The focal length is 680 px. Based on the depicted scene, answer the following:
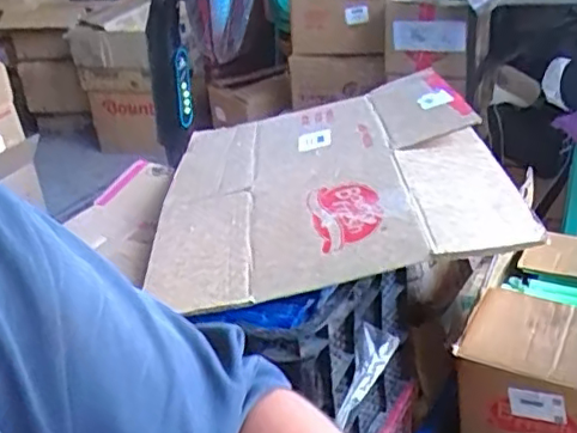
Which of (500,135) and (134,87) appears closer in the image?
(500,135)

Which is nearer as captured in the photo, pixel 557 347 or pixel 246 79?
pixel 557 347

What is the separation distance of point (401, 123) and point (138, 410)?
0.85 metres

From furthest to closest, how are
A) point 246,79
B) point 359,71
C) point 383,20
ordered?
point 246,79 > point 359,71 > point 383,20

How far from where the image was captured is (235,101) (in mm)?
2519

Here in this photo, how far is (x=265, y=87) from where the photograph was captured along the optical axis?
243.1cm

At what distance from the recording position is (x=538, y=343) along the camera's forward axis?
940 mm

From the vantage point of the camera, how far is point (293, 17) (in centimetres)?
228.7

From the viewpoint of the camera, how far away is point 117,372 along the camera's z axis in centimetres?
25.7

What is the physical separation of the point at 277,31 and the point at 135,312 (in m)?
2.58

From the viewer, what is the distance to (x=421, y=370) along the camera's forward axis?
1.11 metres

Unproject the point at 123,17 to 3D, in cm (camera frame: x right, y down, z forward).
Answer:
(-62.2, -75.5, 260.5)

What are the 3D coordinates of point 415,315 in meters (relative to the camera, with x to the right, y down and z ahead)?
(0.204, 0.158, 1.083)

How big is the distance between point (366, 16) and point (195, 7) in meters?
0.89

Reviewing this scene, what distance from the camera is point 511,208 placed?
0.78 m

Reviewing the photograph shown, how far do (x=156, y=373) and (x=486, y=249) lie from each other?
0.52 m

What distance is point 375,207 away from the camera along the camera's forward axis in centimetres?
82.2

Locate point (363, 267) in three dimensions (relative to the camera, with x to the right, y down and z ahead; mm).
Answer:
(82, 56, 740)

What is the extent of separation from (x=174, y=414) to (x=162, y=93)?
3.767 ft

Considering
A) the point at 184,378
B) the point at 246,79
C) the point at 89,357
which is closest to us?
the point at 89,357

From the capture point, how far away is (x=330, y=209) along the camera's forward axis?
0.85 m

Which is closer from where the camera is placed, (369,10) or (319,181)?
(319,181)

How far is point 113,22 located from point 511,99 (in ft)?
4.98
